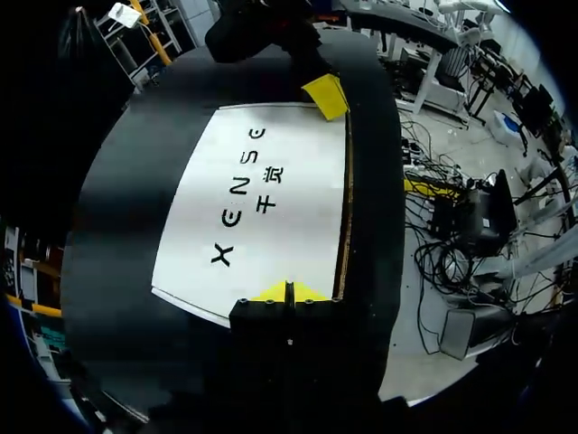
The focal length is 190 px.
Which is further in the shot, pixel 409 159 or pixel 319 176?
pixel 409 159

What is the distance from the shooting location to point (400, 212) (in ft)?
0.510

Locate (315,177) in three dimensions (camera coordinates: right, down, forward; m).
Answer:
(0.018, -0.025, 0.133)

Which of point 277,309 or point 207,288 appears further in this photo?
point 207,288

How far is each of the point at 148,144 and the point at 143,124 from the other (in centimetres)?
10.2

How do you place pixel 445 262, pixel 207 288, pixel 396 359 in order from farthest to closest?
pixel 445 262 > pixel 396 359 > pixel 207 288

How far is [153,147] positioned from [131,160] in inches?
2.37

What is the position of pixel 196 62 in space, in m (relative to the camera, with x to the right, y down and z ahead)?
(-0.261, -0.416, 0.359)

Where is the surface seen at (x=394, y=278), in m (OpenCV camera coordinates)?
(0.087, 0.056, 0.136)

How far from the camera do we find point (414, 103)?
3.602ft

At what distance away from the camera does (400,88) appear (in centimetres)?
117.2

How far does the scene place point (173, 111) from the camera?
0.265 m

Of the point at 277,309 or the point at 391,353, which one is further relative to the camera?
the point at 391,353

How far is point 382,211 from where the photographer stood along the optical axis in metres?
0.158

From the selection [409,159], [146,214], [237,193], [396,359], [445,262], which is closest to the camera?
[237,193]

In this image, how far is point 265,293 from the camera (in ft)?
0.314

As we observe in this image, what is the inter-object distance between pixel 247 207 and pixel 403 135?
137.4 cm

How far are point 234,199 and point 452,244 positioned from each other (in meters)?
1.021

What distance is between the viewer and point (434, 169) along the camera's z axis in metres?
0.957

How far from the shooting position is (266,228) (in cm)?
12.5

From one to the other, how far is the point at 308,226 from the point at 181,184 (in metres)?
0.118

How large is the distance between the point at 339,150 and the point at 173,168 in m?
0.200

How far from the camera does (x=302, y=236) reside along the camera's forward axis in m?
0.121
